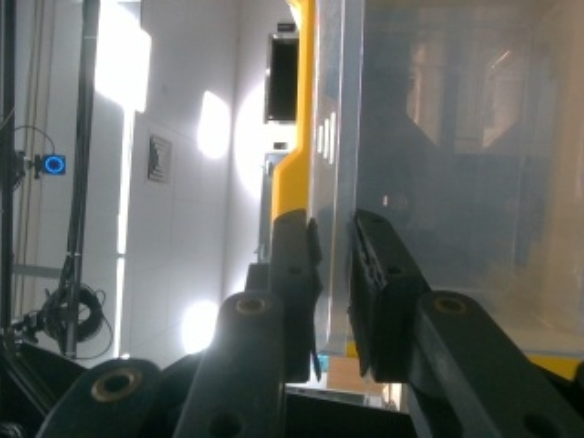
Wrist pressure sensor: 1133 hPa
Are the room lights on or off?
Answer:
The room lights are on.
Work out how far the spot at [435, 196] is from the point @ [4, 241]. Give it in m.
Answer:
1.40
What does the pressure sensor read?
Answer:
The pressure sensor reads 1133 hPa.
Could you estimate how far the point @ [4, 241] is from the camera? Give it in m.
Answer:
1.19
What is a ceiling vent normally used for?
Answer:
Moving air in or out of a room
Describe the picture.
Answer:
A dark two-fingered gripper is at the edge of a clear plastic container with yellow parts, in a bright room with white walls and ceiling.
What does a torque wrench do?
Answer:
It tightens a bolt or nut to a set amount of torque.
